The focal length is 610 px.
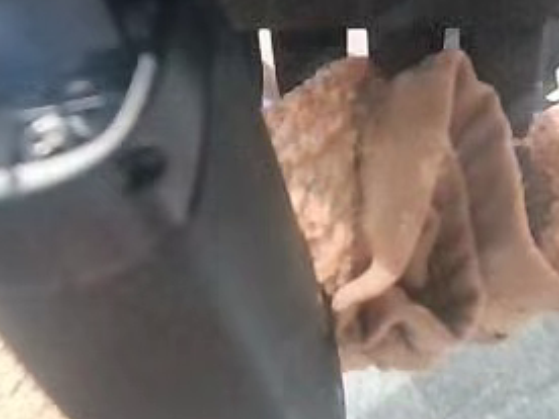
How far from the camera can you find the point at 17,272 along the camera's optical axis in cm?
5.6

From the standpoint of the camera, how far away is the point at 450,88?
0.083 m

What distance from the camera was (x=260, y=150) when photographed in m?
0.064

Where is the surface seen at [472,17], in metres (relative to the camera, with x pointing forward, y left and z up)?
(0.071, -0.023, 0.023)

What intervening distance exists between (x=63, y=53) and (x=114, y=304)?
0.90 inches

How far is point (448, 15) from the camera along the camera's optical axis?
2.76 inches

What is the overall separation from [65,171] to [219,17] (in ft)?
0.073

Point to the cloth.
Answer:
(430, 197)

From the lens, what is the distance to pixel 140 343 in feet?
0.206

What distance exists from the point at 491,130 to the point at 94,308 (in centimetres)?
5.7

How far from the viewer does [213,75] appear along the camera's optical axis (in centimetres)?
5.6

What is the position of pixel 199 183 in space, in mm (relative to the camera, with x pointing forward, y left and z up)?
(54, 7, 2)

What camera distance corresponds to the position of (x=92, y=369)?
0.216 feet

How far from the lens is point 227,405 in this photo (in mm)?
72

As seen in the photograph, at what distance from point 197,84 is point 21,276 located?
2.3cm
